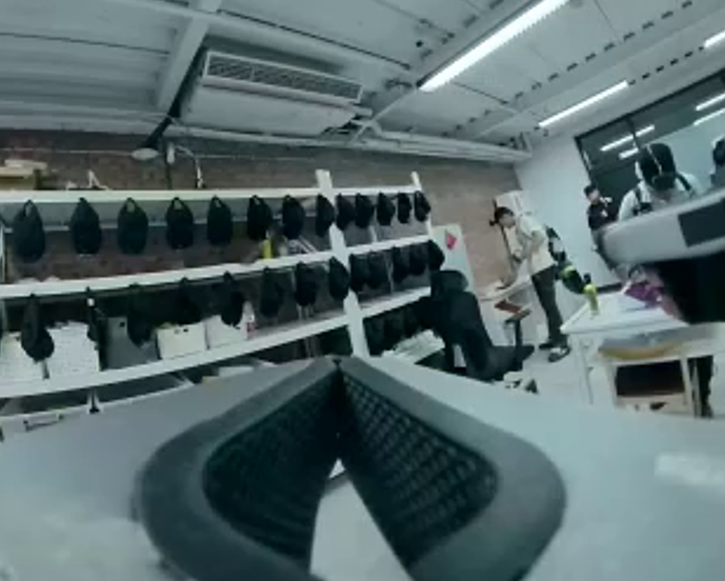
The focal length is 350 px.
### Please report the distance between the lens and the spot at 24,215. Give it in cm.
Looks like 112.1 centimetres.

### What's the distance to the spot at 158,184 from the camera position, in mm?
Maybe 2095 millimetres.

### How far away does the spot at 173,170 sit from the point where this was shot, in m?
Somewhere near 2.142 metres.

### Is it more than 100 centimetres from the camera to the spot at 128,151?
Yes.

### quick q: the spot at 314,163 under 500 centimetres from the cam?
Yes.

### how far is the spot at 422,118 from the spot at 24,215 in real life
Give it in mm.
About 3749 millimetres, straight-line.

